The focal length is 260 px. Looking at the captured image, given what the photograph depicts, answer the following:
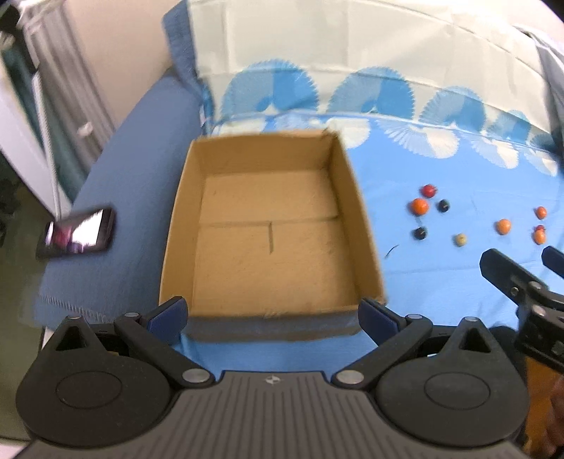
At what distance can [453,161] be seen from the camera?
2.006ft

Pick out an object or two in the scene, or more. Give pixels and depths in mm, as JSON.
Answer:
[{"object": "blue armrest", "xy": [123, 184], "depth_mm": 389}, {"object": "black phone", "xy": [79, 235], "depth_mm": 311}, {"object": "open brown cardboard box", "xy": [356, 212], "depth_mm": 400}]

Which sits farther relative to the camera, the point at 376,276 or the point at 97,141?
the point at 97,141

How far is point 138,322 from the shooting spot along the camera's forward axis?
0.302 feet

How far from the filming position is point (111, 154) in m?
0.423

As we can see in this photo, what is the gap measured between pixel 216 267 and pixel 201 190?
171 millimetres

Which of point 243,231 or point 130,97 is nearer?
point 243,231

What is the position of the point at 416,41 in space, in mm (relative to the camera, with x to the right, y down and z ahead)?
(385, -531, 489)

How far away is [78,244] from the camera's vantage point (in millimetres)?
303

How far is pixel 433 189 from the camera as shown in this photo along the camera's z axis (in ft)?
1.736

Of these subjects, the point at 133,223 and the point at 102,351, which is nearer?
the point at 102,351

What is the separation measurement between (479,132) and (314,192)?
70.0 cm

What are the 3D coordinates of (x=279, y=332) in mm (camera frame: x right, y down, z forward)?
(6, 135, 352)

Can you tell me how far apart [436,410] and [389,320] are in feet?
0.203

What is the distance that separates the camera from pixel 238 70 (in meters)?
0.585

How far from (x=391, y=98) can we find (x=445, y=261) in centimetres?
48.2

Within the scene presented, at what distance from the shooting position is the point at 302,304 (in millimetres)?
408

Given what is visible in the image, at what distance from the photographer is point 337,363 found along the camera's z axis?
1.255ft
